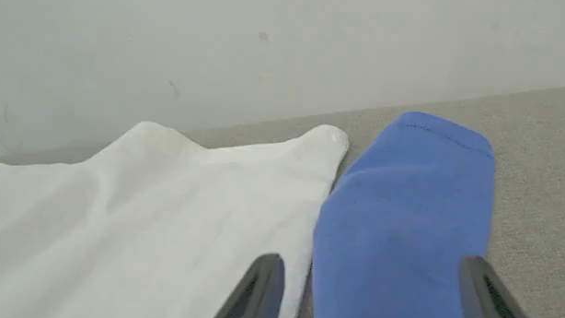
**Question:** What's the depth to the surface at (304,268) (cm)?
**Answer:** roughly 23.2cm

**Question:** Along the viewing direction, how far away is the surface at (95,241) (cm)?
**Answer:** roughly 29.6cm

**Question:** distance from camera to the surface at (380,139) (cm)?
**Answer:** roughly 30.0cm

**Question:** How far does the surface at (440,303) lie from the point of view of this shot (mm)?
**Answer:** roughly 186mm

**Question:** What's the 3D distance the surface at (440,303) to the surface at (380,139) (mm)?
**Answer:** roughly 137mm

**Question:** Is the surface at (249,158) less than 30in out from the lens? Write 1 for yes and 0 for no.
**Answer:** 1

